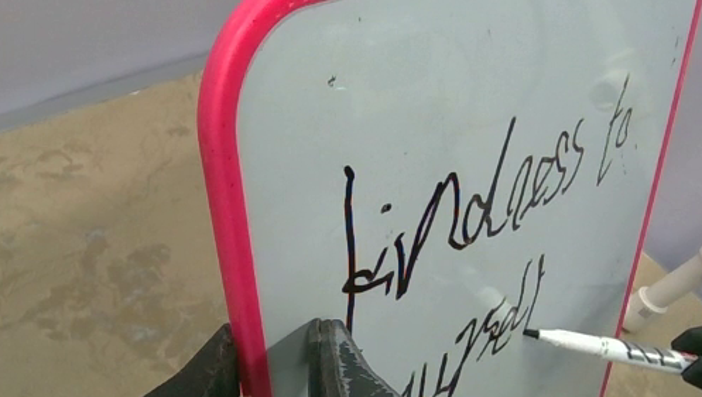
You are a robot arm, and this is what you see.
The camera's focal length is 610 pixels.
(1) Find how much deeper pixel column 208, row 329 is than pixel column 620, row 269 in this image. Use inches. Roughly is fine.
Solution: 6
(2) which of pixel column 643, row 360 and pixel column 112, row 242 does the camera see from farther away
Solution: pixel column 112, row 242
(3) I'm trying to tell which is farther from the camera, pixel column 102, row 379 or pixel column 48, row 137.
Solution: pixel column 48, row 137
(4) distance camera pixel column 428, row 36
Use inches. Roughly is fine.
Solution: 6
(5) How far from pixel column 112, row 242 is pixel column 620, row 269, in inches? Roughly is fine.
Solution: 15
